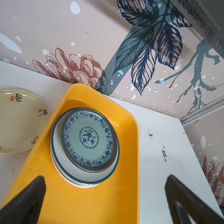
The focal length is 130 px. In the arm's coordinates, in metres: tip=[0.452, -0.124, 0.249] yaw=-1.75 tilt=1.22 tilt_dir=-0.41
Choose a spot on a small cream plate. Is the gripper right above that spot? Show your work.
Small cream plate: at (7, 121)
Where the gripper would land: (41, 206)
Gap right in the image ≈ -0.115 m
Gap up in the image ≈ 0.142 m
Image right, in the arm's axes = (cos(yaw), sin(yaw)) = (cos(-1.75), sin(-1.75)) = (-0.178, -0.984)
Image up, in the arm's axes = (-sin(yaw), cos(yaw)) = (0.984, -0.178)
Move = gap right × image right + gap up × image up = -0.115 × (-0.178, -0.984) + 0.142 × (0.984, -0.178) = (0.160, 0.088) m
Goal = tip + move = (0.452, -0.124) + (0.160, 0.088) = (0.612, -0.036) m
Length of the move = √(0.160² + 0.088²) = 0.183 m
Lined up (within 0.02 m)? 0.183 ≥ 0.02, so no
